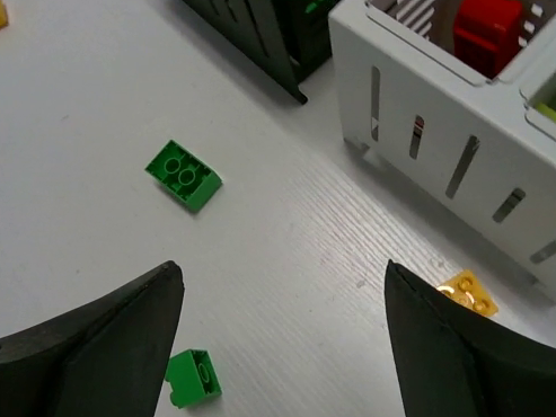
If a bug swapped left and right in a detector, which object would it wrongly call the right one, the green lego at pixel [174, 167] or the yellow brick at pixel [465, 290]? the green lego
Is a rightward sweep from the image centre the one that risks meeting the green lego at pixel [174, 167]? no
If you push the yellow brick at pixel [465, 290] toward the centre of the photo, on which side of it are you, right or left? right
